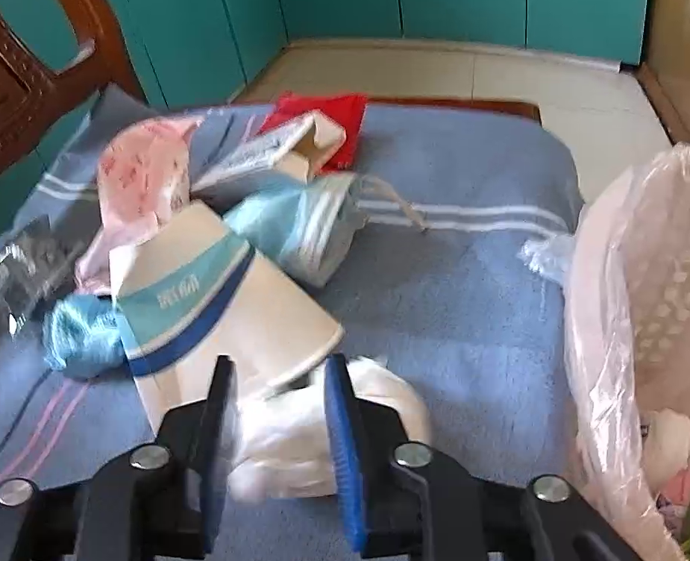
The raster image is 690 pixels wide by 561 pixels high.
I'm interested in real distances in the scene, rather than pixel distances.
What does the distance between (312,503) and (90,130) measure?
0.388 metres

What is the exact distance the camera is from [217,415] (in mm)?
88

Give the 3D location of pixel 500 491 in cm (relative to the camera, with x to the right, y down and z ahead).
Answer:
(2.9, 3.9, 7.5)

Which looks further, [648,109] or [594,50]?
[594,50]

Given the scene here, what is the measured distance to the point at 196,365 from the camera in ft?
0.582

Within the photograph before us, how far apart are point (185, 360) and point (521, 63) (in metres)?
1.473

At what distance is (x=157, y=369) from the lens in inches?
6.92

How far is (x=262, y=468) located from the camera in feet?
0.496

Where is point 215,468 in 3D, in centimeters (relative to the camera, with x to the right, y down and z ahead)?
(-2.3, 3.5, 7.6)

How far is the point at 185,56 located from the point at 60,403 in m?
1.008

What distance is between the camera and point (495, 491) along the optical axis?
0.075 meters

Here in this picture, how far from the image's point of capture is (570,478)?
0.163 m

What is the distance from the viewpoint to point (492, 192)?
0.269m

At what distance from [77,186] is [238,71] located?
3.321ft

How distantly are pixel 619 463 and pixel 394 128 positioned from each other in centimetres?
26.8

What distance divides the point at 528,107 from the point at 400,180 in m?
0.157

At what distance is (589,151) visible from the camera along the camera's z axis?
3.256ft

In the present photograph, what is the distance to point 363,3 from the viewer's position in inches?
51.43

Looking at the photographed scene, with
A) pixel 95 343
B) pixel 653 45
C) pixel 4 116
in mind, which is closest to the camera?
pixel 95 343

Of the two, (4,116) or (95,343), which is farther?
(4,116)

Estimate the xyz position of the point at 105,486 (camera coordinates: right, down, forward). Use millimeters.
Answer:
(-38, 35, 62)

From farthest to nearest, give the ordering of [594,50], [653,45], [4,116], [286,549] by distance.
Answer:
1. [594,50]
2. [653,45]
3. [4,116]
4. [286,549]

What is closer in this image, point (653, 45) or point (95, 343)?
point (95, 343)
